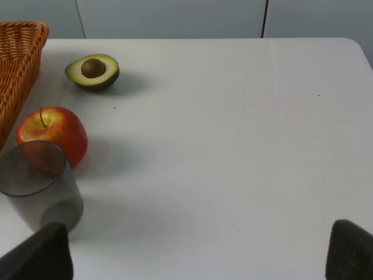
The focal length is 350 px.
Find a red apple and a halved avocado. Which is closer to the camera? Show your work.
Red apple: at (53, 132), depth ≈ 41.4 cm
Halved avocado: at (92, 71), depth ≈ 54.1 cm
Depths: 41.4 < 54.1
Closer to the camera: red apple
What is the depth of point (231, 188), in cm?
43.9
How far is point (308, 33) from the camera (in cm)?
82.9
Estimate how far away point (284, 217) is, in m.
0.410
